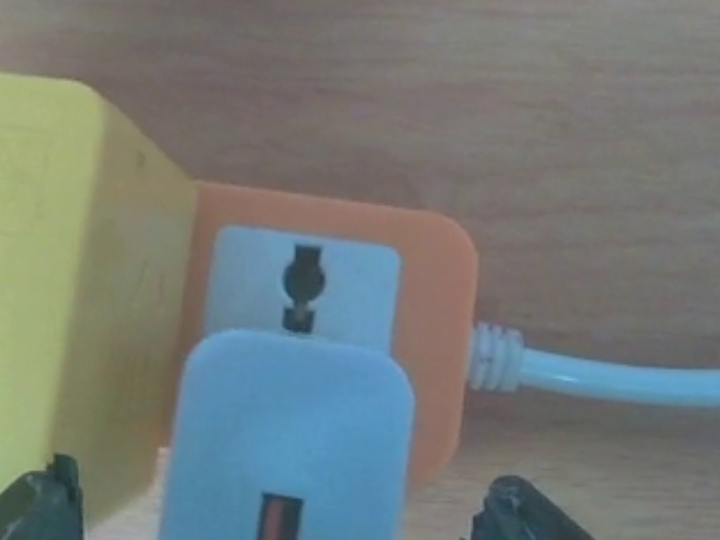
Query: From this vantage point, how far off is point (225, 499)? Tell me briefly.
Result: The depth is 0.107 meters.
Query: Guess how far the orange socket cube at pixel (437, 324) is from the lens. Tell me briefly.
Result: It's roughly 0.153 meters from the lens.
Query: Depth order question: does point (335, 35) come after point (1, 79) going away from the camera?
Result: yes
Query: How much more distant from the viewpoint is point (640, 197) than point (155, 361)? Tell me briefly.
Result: by 0.063 meters
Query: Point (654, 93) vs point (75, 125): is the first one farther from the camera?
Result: yes
